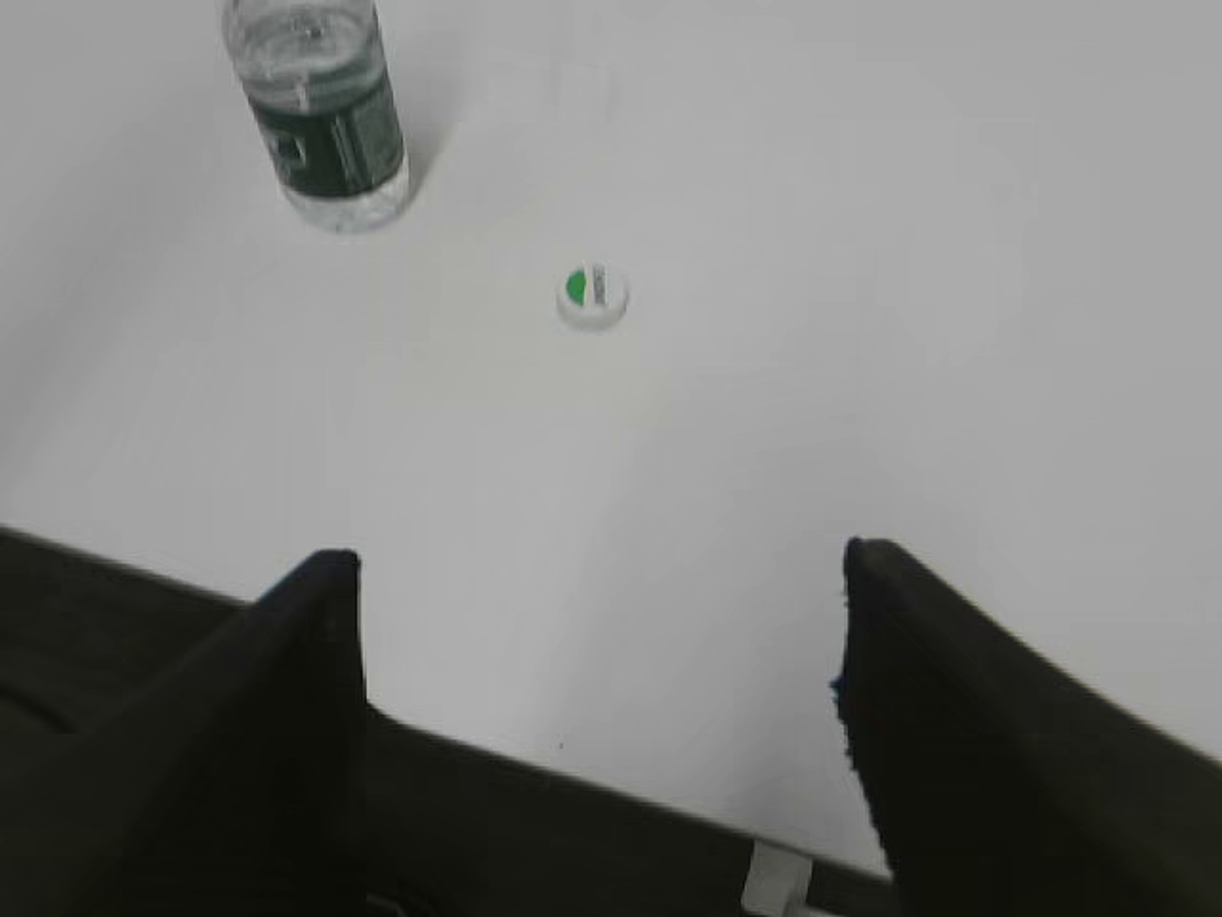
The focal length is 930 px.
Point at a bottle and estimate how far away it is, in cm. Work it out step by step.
Pixel: (308, 56)
Opposite edges: (258, 123), (391, 94)
Span in pixels = √((391 − 258)² + (123 − 94)²) = 136 px
Actual span ≈ 5.3 cm
Depth = focal length × actual span / span in pixels = 930 × 5.3 / 136 = 36.2 cm
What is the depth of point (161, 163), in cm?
44.8
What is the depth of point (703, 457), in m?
0.386
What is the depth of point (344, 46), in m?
0.357
